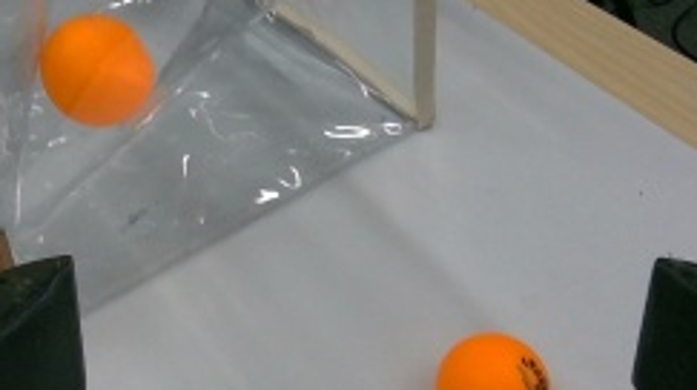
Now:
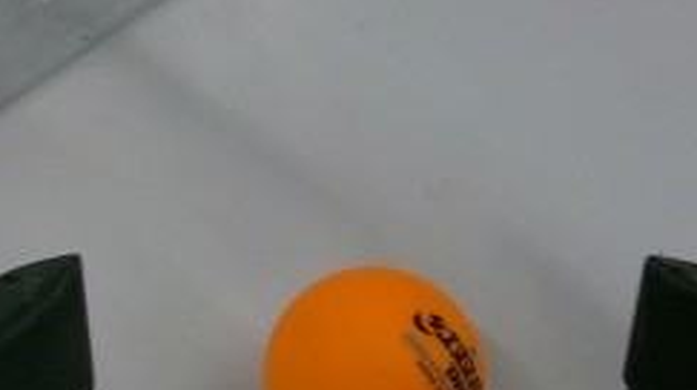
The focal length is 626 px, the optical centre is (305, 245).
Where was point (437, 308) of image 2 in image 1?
[532, 356]
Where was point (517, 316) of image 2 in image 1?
[568, 377]
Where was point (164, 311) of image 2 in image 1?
[370, 341]
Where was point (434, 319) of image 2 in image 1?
[530, 361]
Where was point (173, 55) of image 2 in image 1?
[376, 193]
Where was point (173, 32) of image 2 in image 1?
[376, 178]
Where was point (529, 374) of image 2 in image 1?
out of view
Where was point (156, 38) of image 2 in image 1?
[365, 180]
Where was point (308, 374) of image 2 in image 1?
[466, 378]
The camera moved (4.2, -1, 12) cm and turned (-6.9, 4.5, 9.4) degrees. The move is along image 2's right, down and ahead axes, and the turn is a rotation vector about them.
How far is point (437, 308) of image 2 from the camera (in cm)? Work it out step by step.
Same point in image 1: (532, 356)
Lens distortion: small
Corrected for the turn = (532, 356) rotated by (6.9, -4.5, -9.4) degrees = (484, 245)
Shift in y = 245 - 308 = -63 px
Pixels from centre = 245 - 245 = 0 px
Depth = (focal length * move down - pixels from centre * move ahead) / shift = (626 * (-1) - 0 * 12) / (-63) = (-626 - 0) / (-63) = -626 / (-63) = 9.9 cm
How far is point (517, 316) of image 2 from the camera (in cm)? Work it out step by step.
Same point in image 1: (568, 377)
Lens distortion: small
Corrected for the turn = (568, 377) rotated by (6.9, -4.5, -9.4) degrees = (520, 259)
Shift in y = 259 - 316 = -57 px
Pixels from centre = 259 - 245 = 14 px
Depth = (focal length * move down - pixels from centre * move ahead) / shift = (626 * (-1) - 14 * 12) / (-57) = (-626 - 168) / (-57) = -794 / (-57) = 13.9 cm
